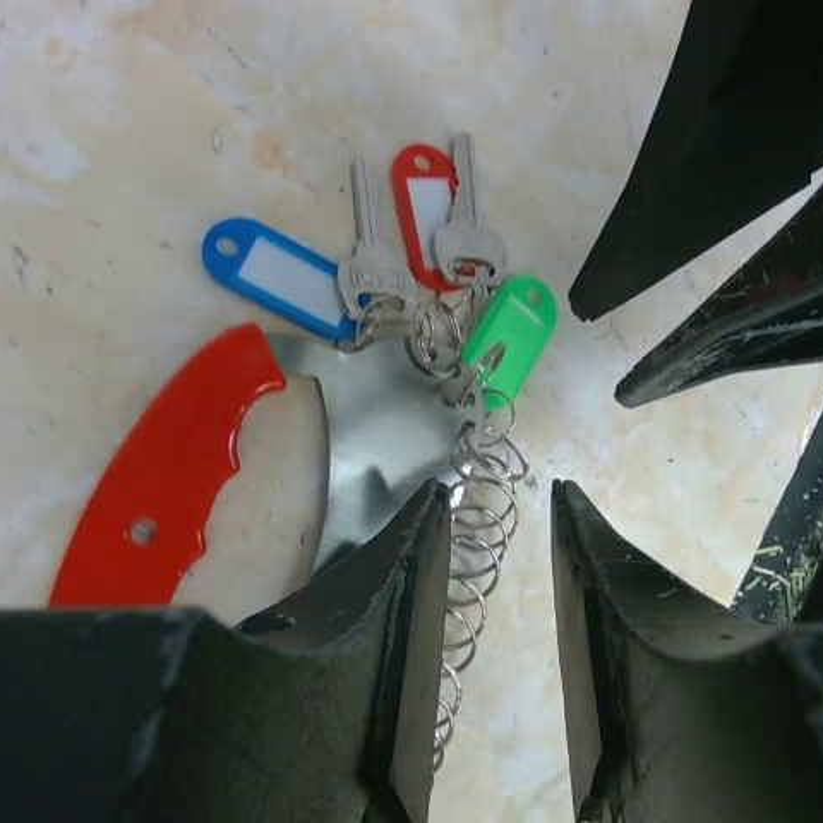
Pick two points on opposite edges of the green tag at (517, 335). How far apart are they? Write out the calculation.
Physical span ~ 2.2 cm
Opposite edges: (484, 316), (542, 350)
Span in pixels = sqrt((542 - 484)**2 + (350 - 316)**2) = 67 px
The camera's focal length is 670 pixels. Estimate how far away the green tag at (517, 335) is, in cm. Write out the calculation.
Distance = focal length * physical span / span in pixels = 670 * 2.2 / 67 = 22.0 cm
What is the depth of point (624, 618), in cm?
7.7
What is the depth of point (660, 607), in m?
0.082
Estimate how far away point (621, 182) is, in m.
0.243
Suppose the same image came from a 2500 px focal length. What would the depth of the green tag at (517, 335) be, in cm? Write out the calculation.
Distance = focal length * physical span / span in pixels = 2500 * 2.2 / 67 = 82.1 cm
